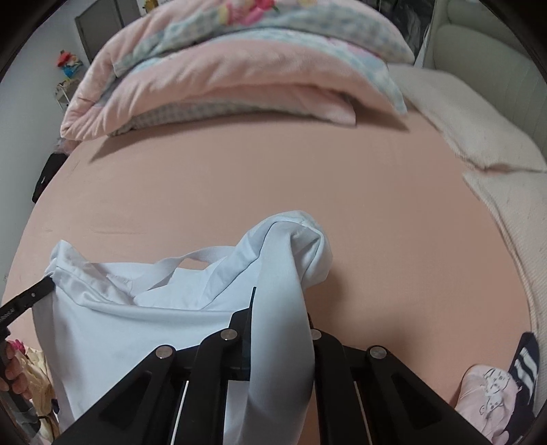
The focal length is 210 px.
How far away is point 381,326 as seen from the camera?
6.60 inches

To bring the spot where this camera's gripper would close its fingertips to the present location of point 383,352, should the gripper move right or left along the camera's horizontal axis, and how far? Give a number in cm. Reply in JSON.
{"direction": "right", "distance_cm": 4.2}

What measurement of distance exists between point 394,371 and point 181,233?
0.268 m

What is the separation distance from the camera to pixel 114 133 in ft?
1.769

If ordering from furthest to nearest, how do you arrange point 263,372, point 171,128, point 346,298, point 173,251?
point 171,128 > point 173,251 > point 346,298 > point 263,372

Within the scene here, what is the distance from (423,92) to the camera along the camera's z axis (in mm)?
375

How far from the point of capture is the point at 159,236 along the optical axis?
26.2cm

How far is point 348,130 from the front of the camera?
13.26 inches

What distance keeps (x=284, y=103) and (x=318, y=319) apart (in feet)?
1.252

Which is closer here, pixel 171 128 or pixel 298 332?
pixel 298 332

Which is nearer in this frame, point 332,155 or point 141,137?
point 332,155

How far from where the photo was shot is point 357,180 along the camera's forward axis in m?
0.267

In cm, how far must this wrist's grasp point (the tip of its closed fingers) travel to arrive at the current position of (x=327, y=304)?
8.2

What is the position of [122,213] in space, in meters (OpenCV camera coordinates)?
(-0.271, -0.043, 0.305)

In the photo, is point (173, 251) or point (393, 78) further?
point (393, 78)

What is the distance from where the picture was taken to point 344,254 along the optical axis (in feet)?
0.698

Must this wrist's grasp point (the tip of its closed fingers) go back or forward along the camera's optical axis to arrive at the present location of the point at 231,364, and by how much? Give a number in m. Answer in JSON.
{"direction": "back", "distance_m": 0.063}

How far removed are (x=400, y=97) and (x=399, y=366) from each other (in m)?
0.419

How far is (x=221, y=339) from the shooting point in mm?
75

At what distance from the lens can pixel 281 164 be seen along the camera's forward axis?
0.303 m

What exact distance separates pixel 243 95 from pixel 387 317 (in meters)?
0.437

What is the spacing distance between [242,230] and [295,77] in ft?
0.891

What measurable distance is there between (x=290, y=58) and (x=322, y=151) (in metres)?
0.170

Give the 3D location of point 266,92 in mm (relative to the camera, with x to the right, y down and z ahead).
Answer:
(-14, -278, 336)

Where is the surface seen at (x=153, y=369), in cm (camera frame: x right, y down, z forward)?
(-4.2, 4.6, 5.3)

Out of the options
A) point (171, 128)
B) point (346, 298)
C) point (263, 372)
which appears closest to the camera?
point (263, 372)

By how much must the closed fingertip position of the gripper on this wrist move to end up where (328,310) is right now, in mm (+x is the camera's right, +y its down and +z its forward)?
(51, 32, 56)
